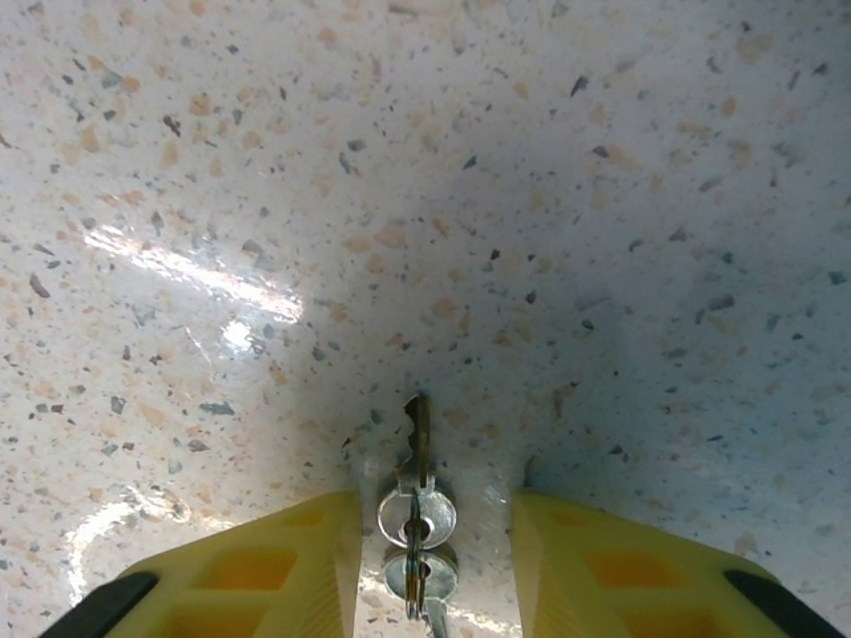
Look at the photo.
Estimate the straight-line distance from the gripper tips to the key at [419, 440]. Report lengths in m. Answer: 0.016
